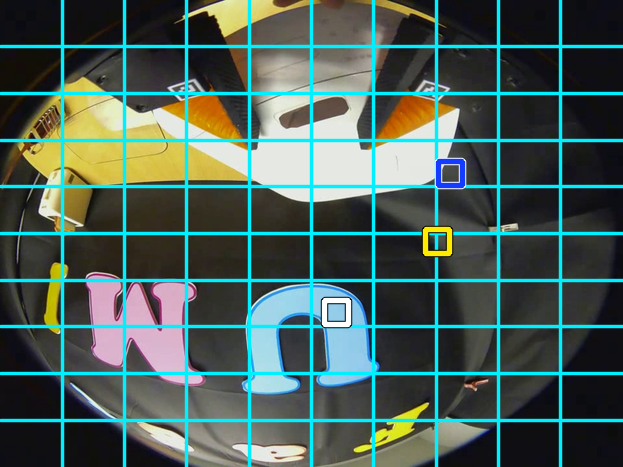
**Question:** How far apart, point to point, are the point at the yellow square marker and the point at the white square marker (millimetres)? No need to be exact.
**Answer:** 431 mm

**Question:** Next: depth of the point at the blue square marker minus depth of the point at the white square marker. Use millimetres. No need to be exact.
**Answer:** 90 mm

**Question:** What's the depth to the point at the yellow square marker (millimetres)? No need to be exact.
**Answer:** 611 mm

